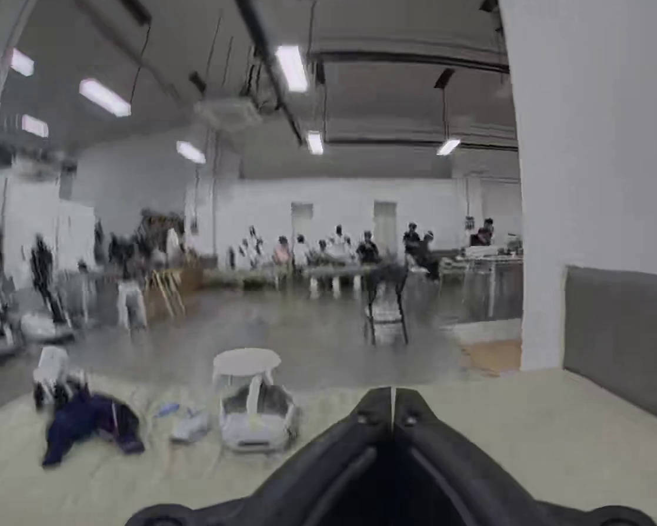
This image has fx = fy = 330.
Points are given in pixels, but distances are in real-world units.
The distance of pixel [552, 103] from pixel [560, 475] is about 1256 mm.
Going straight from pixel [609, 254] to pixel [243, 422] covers 1122 mm.
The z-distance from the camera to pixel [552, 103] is 995 mm.
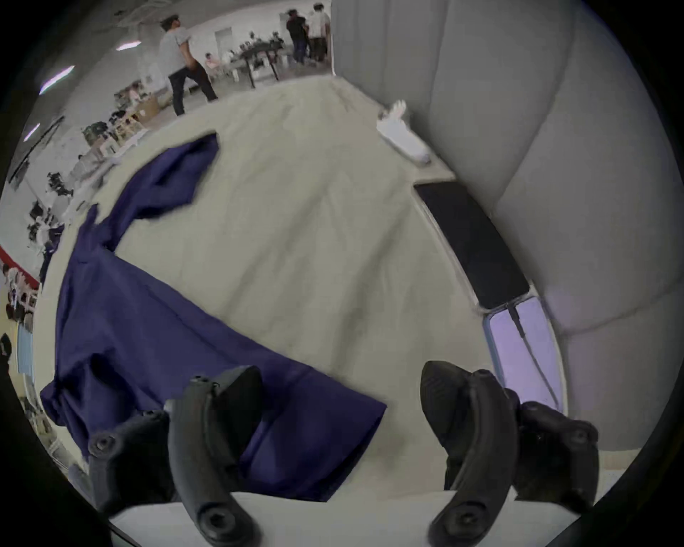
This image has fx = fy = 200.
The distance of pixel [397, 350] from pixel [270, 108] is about 455 mm.
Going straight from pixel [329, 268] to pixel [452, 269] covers 101 mm.
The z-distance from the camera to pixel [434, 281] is 147 mm.
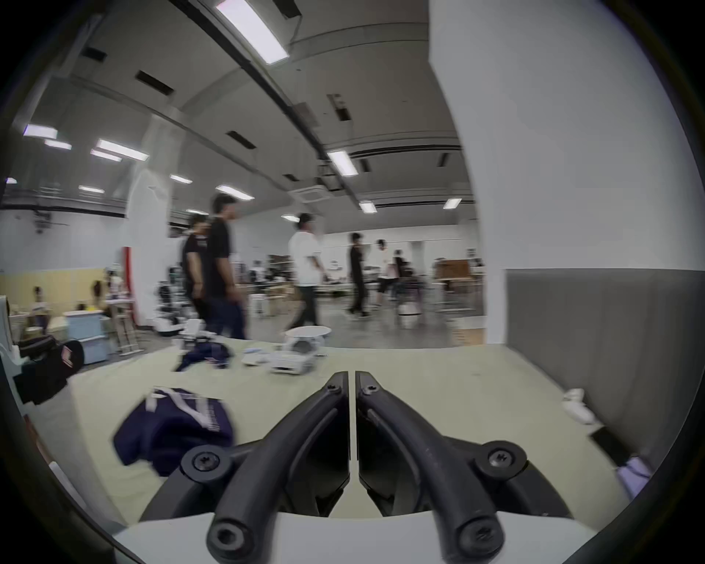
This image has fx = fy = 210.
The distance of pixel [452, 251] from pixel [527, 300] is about 6530 mm.
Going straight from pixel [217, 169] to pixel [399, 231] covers 6352 mm.
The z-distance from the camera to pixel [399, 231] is 7159 mm.
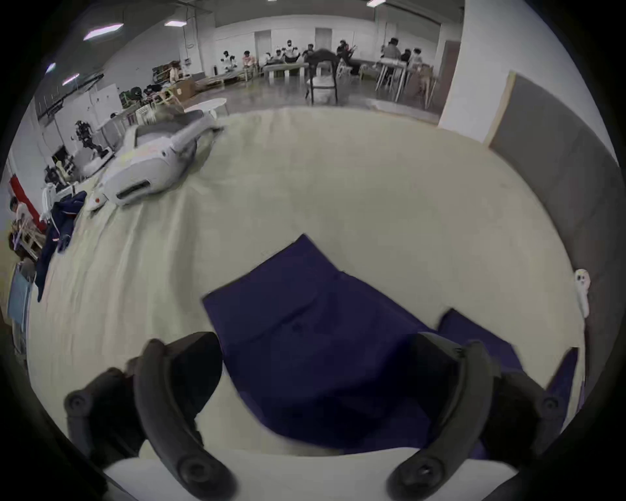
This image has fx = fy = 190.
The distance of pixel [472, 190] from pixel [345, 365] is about 303 mm.
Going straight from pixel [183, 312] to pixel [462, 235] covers 280 mm.
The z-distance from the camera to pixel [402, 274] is 139 mm.
